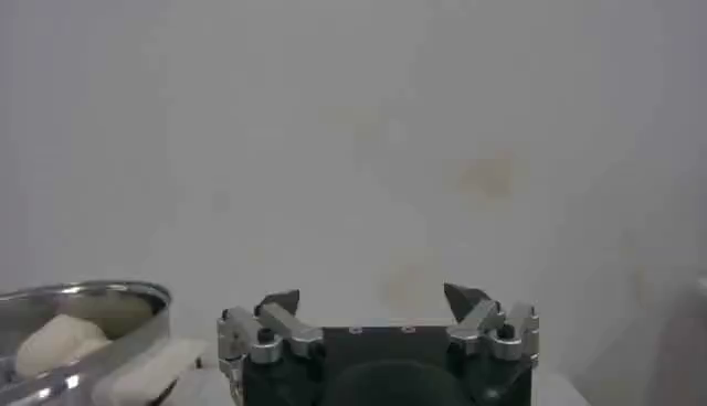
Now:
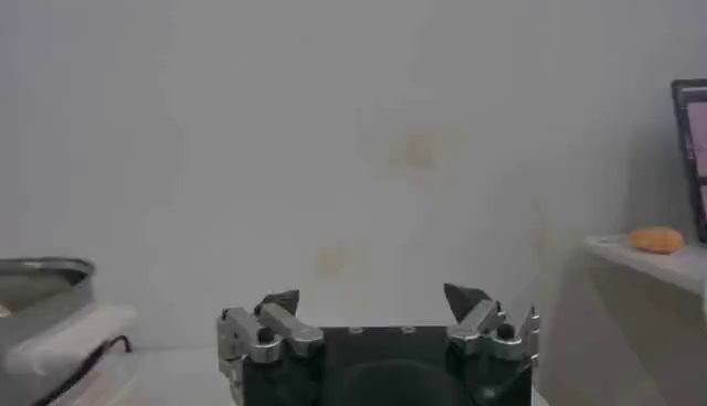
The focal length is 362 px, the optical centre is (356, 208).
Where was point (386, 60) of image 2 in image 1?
[456, 83]
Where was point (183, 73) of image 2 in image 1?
[256, 103]
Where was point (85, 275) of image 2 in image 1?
[164, 303]
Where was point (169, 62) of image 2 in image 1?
[243, 93]
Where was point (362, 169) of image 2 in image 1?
[430, 197]
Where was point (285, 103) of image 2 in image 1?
[352, 130]
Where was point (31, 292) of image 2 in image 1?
[118, 314]
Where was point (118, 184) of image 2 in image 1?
[195, 209]
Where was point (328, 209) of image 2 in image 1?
[394, 237]
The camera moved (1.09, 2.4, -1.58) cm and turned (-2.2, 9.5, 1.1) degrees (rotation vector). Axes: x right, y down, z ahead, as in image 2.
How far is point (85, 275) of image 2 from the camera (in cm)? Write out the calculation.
In image 1: (164, 303)
Lens distortion: small
With the camera's turn undone = (164, 303) rotated by (2.2, -9.5, -1.1) degrees = (83, 303)
Disparity in y = 303 - 275 = 28 px
Pixels from centre = 303 - 208 = 95 px
Depth = (focal length * move down - pixels from centre * move ahead) / disparity = (362 * 2.4 - 95 * (-1.58)) / 28 = (868.8 - (-150.1)) / 28 = 1018.9 / 28 = 36.4 cm
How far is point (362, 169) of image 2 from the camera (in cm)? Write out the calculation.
In image 1: (430, 197)
Lens distortion: small
With the camera's turn undone = (430, 197) rotated by (2.2, -9.5, -1.1) degrees = (369, 183)
Disparity in y = 183 - 169 = 14 px
Pixels from centre = 183 - 208 = -25 px
Depth = (focal length * move down - pixels from centre * move ahead) / disparity = (362 * 2.4 - (-25) * (-1.58)) / 14 = (868.8 - 39.5) / 14 = 829.3 / 14 = 59.2 cm
